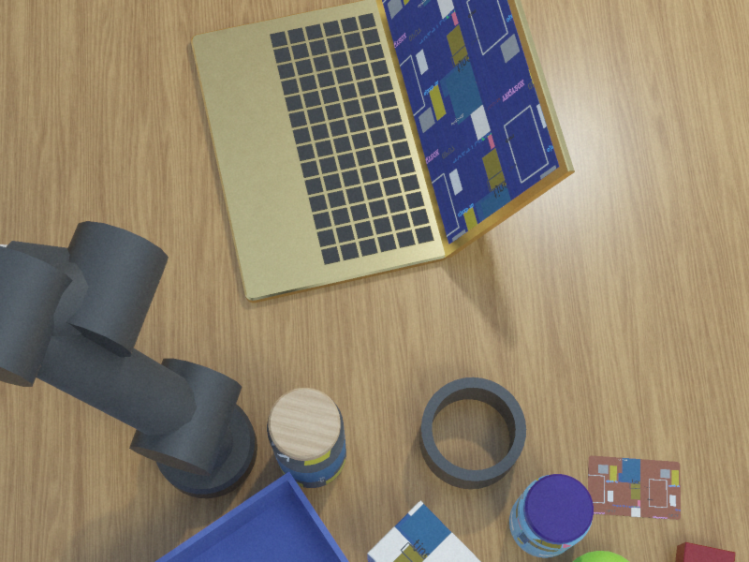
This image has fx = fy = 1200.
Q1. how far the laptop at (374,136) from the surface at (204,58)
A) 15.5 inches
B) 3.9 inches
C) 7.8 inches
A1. C) 7.8 inches

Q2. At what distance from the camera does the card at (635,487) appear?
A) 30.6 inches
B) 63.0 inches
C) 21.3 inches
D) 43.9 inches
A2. D) 43.9 inches

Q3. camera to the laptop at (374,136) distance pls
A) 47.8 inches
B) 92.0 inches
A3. A) 47.8 inches

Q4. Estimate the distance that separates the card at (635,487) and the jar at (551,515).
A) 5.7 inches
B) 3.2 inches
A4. A) 5.7 inches

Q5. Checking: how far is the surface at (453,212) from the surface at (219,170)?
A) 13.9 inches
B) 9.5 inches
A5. B) 9.5 inches

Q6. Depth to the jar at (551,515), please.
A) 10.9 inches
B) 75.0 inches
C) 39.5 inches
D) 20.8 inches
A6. C) 39.5 inches

